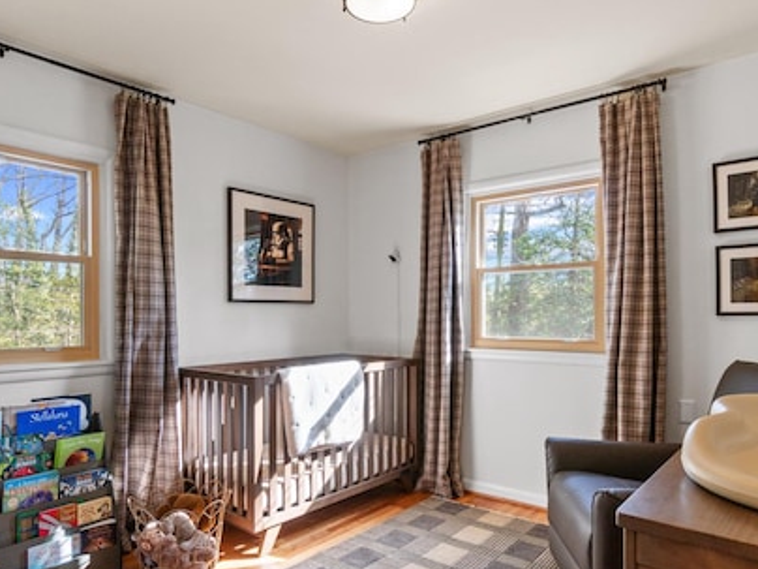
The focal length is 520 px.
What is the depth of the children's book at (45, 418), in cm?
238.1
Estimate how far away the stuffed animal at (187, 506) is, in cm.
268.4
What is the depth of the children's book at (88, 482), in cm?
232.8
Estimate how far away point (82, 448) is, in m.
2.39
